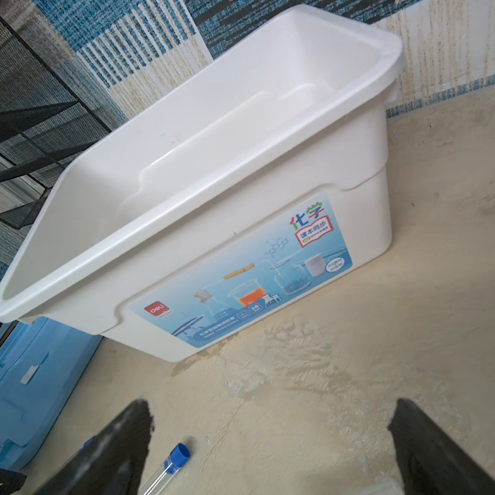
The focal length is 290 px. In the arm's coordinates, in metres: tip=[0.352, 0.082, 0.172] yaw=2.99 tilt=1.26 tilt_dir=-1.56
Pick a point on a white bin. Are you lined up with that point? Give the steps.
White bin: at (186, 219)
Spot straight below the gripper: (370, 486)
Offset right in the picture ~ -0.057 m
Offset up in the picture ~ 0.118 m
Picture right, in the arm's axes = (cos(yaw), sin(yaw)) = (cos(2.99), sin(2.99)) = (-0.989, 0.151)
Picture up, in the arm's axes = (-sin(yaw), cos(yaw)) = (-0.151, -0.989)
Move = offset right * picture right + offset up * picture up = -0.057 * (-0.989, 0.151) + 0.118 * (-0.151, -0.989) = (0.039, -0.125) m
Target = tip + move = (0.352, 0.082) + (0.039, -0.125) = (0.391, -0.043) m
Length of the move = sqrt(0.039**2 + (-0.125)**2) = 0.131 m
Lined up (within 0.02 m)? 0.131 >= 0.02, so no
